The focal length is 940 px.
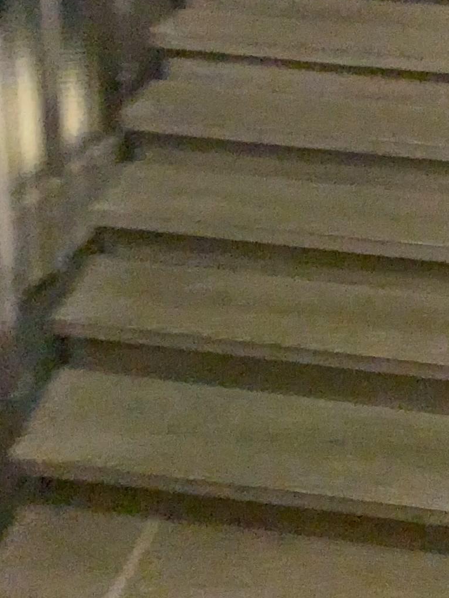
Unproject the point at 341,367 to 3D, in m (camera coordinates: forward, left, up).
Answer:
(2.23, -0.28, -0.16)

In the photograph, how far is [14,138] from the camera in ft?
6.59

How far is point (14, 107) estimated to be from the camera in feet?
6.57

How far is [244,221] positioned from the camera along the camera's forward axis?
96.5 inches

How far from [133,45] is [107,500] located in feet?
7.31

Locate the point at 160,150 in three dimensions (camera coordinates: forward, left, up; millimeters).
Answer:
(2641, 180, 416)

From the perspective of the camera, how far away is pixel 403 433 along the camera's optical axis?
213cm

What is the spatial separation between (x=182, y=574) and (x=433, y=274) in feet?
3.30

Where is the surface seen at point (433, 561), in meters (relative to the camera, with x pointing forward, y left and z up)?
(1.98, -0.44, -0.55)

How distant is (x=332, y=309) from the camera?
7.51 feet

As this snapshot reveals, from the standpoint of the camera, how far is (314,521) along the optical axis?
2035 mm

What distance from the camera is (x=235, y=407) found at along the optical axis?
2197mm

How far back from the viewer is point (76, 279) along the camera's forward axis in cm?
235

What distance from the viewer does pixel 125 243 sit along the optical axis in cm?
247
